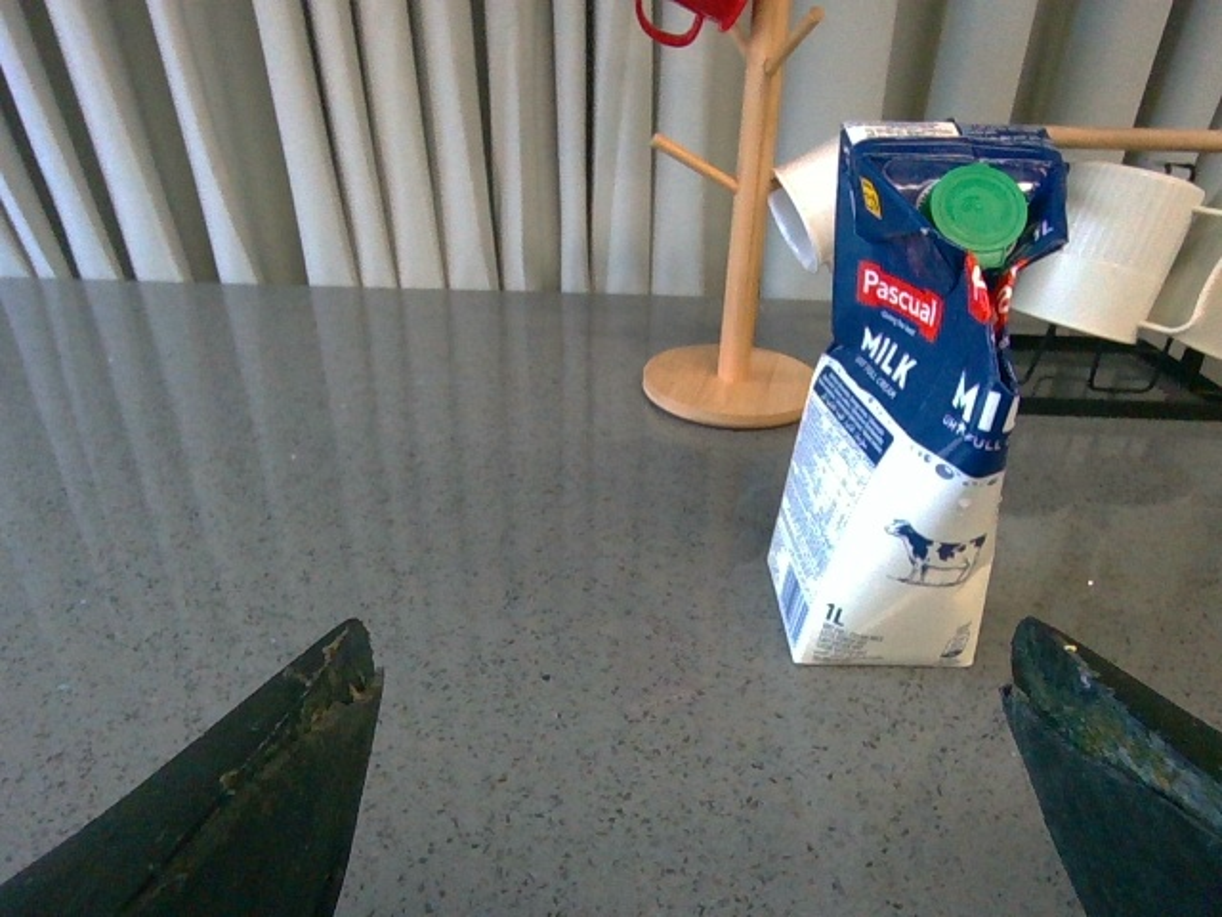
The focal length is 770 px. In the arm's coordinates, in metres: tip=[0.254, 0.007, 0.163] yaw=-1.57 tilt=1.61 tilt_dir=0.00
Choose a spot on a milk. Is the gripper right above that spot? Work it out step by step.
Milk: pixel (917, 402)
Where the gripper would land: below the image
Gap right in the image ≈ 0.094 m
Gap up in the image ≈ 0.151 m
Image right, in the arm's axes = (cos(yaw), sin(yaw)) = (cos(-1.57), sin(-1.57)) = (0.001, -1.000)
Image up, in the arm's axes = (-sin(yaw), cos(yaw)) = (1.000, 0.001)
Move = gap right × image right + gap up × image up = 0.094 × (0.001, -1.000) + 0.151 × (1.000, 0.001) = (0.151, -0.094) m
Goal = tip + move = (0.254, 0.007) + (0.151, -0.094) = (0.405, -0.087) m
Distance to move = √(0.151² + (-0.094)²) = 0.178 m
Lined up (within 0.02 m)? 0.178 ≥ 0.02, so no
